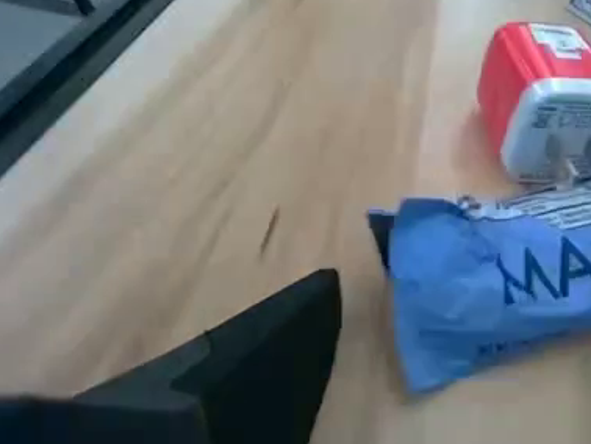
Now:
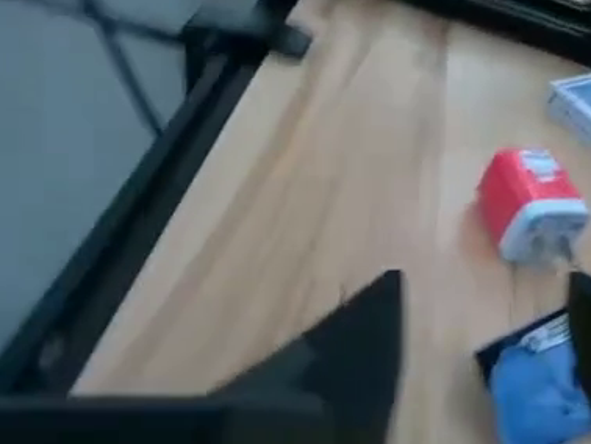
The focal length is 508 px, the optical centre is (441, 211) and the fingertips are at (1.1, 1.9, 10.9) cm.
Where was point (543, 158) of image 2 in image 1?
[563, 33]
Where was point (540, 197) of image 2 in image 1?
[554, 75]
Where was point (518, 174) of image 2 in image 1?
[524, 47]
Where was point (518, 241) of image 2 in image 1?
[523, 141]
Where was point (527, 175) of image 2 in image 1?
[538, 49]
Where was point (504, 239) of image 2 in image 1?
[506, 143]
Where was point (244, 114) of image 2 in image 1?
[169, 23]
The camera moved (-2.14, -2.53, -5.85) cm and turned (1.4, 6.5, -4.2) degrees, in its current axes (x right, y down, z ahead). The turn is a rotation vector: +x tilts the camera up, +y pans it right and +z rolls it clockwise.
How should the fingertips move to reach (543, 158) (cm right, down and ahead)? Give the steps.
Match in image 1: (563, 33)
Lens distortion: small
Without the rotation = (563, 33) rotated by (-1.4, -6.5, 4.2) degrees = (515, 58)
Shift in y = 58 - 158 = -100 px
Pixels from centre = 58 - 211 = -153 px
Depth = (focal length * move down - pixels from centre * move ahead) / shift = (508 * (-2.53) - (-153) * (-5.85)) / (-100) = (-1285.24 - 895.05) / (-100) = -2180.29 / (-100) = 21.8 cm
Right of the camera = (x - centre x) * depth / focal length = (543 - 441) * 21.8 / 508 = 4.4 cm
Down from the camera = (y - centre y) * depth / focal length = (158 - 211) * 21.8 / 508 = -2.3 cm
From the fingertips = (right, down, depth) - fingertips = (4.4, -2.3, 21.8) - (1.1, 1.9, 10.9) = (3.3, -4.2, 10.9) cm
Between the fingers? no
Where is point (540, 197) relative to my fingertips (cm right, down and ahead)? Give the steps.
Match in image 1: (554, 75)
Lens distortion: small
Without the rotation = (554, 75) rotated by (-1.4, -6.5, 4.2) degrees = (503, 97)
Shift in y = 97 - 197 = -100 px
Pixels from centre = 97 - 211 = -114 px
Depth = (focal length * move down - pixels from centre * move ahead) / shift = (508 * (-2.53) - (-114) * (-5.85)) / (-100) = (-1285.24 - 666.9) / (-100) = -1952.14 / (-100) = 19.5 cm
Right of the camera = (x - centre x) * depth / focal length = (540 - 441) * 19.5 / 508 = 3.8 cm
Down from the camera = (y - centre y) * depth / focal length = (197 - 211) * 19.5 / 508 = -0.5 cm
From the fingertips = (right, down, depth) - fingertips = (3.8, -0.5, 19.5) - (1.1, 1.9, 10.9) = (2.7, -2.4, 8.6) cm
Between the fingers? no
